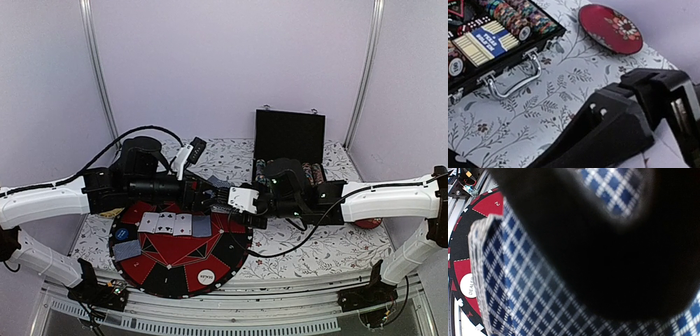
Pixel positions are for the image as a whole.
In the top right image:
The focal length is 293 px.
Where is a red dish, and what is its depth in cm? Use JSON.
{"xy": [610, 28], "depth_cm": 64.4}
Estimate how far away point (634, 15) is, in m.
0.725
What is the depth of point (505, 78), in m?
0.452
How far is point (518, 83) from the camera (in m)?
0.446
